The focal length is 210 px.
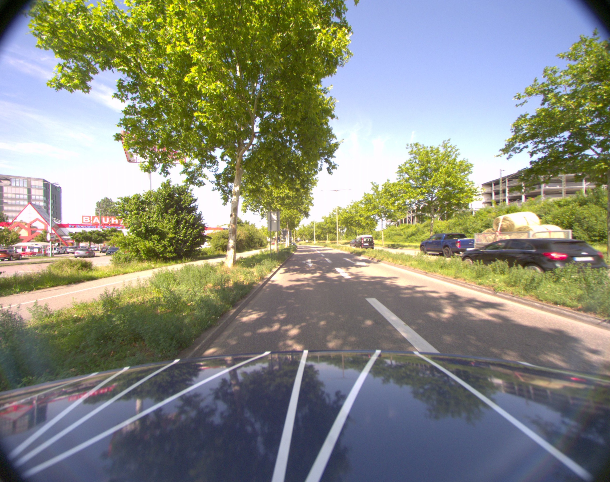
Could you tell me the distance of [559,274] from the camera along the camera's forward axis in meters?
5.23

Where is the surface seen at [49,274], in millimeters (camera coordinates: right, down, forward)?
(-10739, 1295, 8967)

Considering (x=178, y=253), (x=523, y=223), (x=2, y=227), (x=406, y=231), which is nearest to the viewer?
(x=2, y=227)

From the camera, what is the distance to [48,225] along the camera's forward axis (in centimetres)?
6649

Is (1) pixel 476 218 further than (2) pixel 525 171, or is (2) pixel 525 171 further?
(1) pixel 476 218

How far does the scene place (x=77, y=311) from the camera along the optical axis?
4.96m

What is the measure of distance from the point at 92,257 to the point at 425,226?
2718 inches

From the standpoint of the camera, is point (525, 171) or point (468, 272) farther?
point (525, 171)

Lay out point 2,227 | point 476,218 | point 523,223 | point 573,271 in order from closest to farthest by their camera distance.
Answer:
point 573,271
point 2,227
point 523,223
point 476,218

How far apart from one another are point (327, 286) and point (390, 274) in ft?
12.5

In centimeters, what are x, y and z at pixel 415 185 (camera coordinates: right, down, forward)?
(1225, -649, 2399)

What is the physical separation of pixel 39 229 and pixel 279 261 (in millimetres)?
94689

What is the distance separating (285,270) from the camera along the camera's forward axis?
11877mm

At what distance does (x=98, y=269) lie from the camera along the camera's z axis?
417 inches

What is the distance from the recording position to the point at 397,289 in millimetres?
6850

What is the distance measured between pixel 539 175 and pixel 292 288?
1687 centimetres

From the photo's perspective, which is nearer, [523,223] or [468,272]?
[468,272]

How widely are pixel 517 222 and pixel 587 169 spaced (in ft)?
15.2

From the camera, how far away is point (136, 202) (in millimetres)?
16632

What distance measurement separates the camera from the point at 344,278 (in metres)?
8.88

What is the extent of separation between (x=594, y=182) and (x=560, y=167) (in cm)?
218

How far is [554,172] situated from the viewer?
13128mm

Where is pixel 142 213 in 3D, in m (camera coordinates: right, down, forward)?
(-12.60, -2.31, 16.46)
